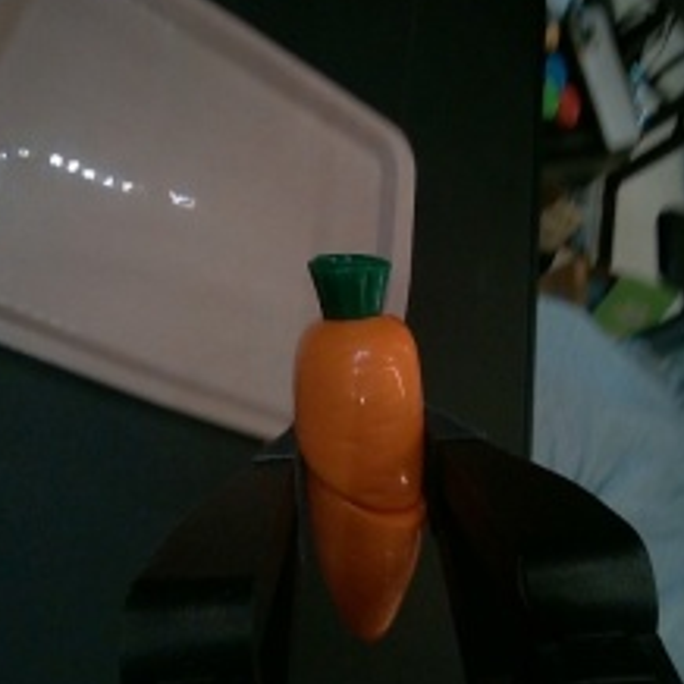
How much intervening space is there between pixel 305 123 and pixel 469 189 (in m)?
0.13

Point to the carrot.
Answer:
(359, 434)

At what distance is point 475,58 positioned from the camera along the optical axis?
38.1 cm

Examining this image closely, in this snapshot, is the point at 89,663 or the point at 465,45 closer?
the point at 89,663

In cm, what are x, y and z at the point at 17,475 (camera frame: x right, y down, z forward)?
(-14.5, 4.5, 22.0)

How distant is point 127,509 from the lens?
0.24 meters

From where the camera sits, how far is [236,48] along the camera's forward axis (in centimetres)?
28.9

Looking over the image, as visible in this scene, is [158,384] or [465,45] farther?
[465,45]

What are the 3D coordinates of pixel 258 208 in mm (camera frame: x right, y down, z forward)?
(-48, -57, 286)

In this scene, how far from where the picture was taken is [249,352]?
0.893 feet

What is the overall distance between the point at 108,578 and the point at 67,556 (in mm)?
19

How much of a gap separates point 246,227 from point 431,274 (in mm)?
128

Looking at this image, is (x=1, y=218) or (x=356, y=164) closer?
(x=1, y=218)

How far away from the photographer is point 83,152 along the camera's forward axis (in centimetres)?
25.0

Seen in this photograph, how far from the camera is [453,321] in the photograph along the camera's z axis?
1.111 feet

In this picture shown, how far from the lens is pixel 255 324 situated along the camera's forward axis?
0.28 metres

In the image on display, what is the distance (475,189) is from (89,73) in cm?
25.3

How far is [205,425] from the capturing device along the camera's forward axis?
0.845 feet
